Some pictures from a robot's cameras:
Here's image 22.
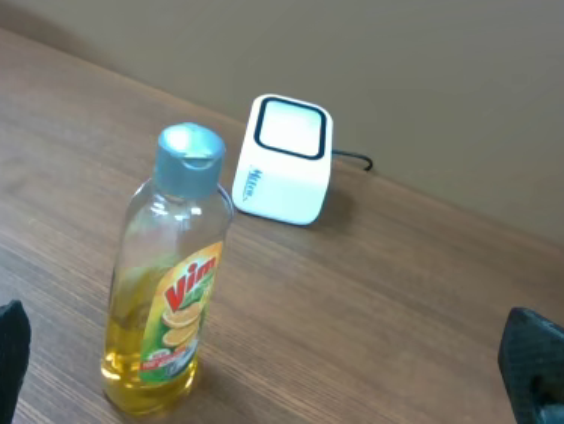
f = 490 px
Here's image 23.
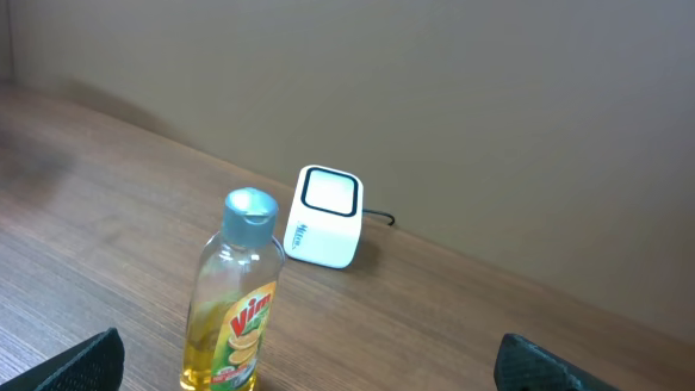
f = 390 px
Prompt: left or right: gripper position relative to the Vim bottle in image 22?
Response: Right

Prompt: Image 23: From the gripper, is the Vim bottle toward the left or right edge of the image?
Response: Left

